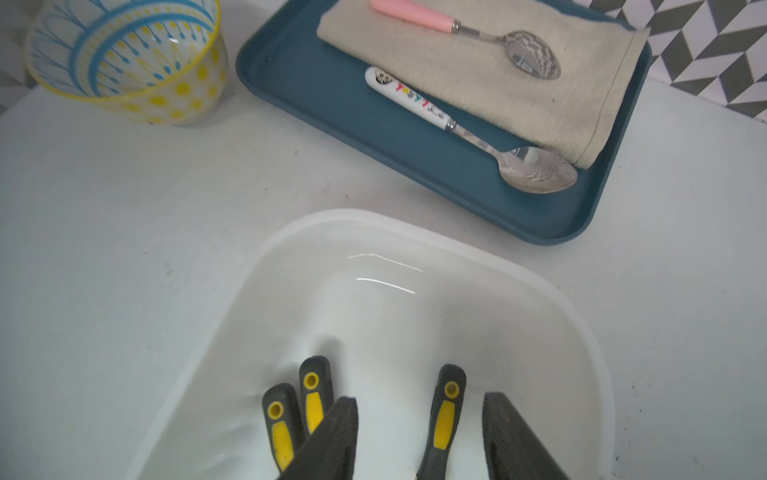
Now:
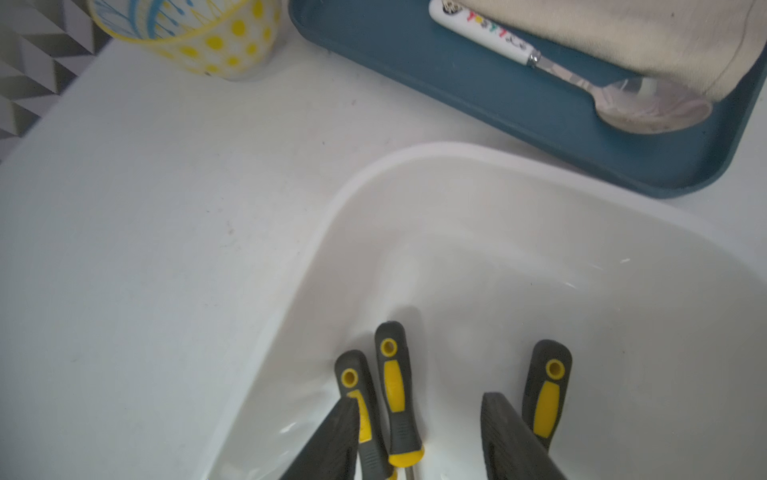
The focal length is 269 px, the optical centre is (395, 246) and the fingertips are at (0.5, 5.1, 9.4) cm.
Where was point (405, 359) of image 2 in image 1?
[327, 391]
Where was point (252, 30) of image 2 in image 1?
[197, 89]
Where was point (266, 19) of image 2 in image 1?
[212, 80]
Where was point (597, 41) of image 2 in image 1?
[498, 116]
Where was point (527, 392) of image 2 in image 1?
[431, 410]
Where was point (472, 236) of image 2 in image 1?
[392, 276]
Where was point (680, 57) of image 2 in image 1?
[556, 135]
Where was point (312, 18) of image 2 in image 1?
[259, 75]
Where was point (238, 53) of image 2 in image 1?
[182, 107]
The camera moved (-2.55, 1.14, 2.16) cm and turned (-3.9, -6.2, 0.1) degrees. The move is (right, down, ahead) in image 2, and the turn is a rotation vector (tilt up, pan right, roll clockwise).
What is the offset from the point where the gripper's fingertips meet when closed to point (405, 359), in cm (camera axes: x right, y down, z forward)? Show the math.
Same point in image 1: (327, 391)
Lens distortion: small
With the camera's turn undone = (327, 391) rotated by (3.9, 6.2, -0.1) degrees = (359, 366)
Shift in x = 359 - 405 = -46 px
Pixels from centre = 359 - 395 = -36 px
Depth = (focal length * move right - pixels from centre * move ahead) / shift = (269 * (-2.55) - (-36) * 2.16) / (-46) = (-685.95 - (-77.76)) / (-46) = -608.19 / (-46) = 13.2 cm
Right of the camera ~ 0.5 cm
Down from the camera ~ 5.2 cm
From the fingertips = (right, down, depth) - fingertips = (0.5, 5.2, 13.2) - (0.5, 5.1, 9.4) = (0.0, 0.1, 3.8) cm
Between the fingers? no
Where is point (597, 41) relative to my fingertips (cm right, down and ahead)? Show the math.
Same point in image 1: (498, 116)
Lens distortion: small
With the camera's turn undone = (498, 116) rotated by (3.9, 6.2, -0.1) degrees = (537, 85)
Shift in x = 537 - 597 = -60 px
Pixels from centre = 537 - 395 = 142 px
Depth = (focal length * move right - pixels from centre * move ahead) / shift = (269 * (-2.55) - 142 * 2.16) / (-60) = (-685.95 - 306.72) / (-60) = -992.67 / (-60) = 16.5 cm
Right of the camera ~ 12.3 cm
Down from the camera ~ -11.8 cm
From the fingertips = (right, down, depth) - fingertips = (12.3, -11.8, 16.5) - (0.5, 5.1, 9.4) = (11.8, -16.9, 7.1) cm
Between the fingers? no
